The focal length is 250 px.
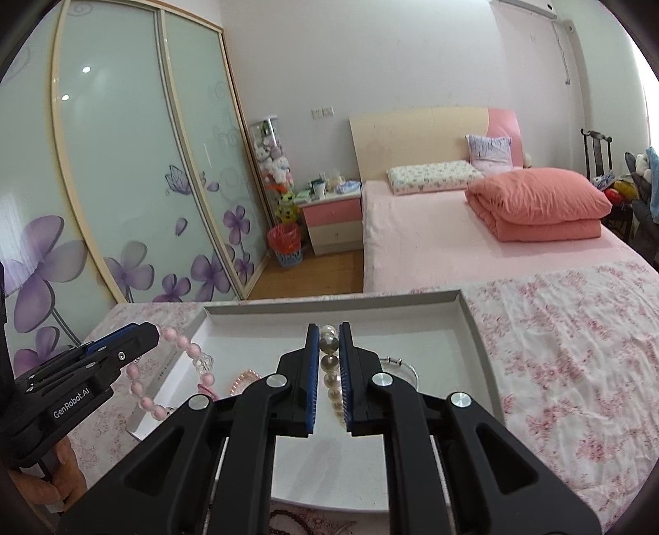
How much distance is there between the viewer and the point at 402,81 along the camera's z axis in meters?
1.572

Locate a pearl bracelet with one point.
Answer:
[328,362]

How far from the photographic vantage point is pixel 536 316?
217 mm

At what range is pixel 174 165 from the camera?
115.4cm

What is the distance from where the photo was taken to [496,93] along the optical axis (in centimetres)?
143.5

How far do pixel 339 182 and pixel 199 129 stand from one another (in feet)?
3.744

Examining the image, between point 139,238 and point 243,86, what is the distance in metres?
1.649

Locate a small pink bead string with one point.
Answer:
(243,381)

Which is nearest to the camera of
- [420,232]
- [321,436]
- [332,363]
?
[332,363]

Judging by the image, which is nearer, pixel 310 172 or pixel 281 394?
pixel 281 394

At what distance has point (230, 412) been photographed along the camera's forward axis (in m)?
0.067

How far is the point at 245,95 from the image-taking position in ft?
5.770

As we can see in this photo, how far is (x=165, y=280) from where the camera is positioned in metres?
1.077

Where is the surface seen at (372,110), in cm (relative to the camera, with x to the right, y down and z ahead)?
(34.5, -126.1, 174.0)

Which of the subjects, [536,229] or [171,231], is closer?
[536,229]

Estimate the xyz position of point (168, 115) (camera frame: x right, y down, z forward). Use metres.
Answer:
(-0.930, -0.881, 1.058)

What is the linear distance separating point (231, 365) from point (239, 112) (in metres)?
2.212

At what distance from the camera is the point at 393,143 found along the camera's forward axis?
1.792 meters

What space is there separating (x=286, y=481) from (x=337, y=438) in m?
0.057
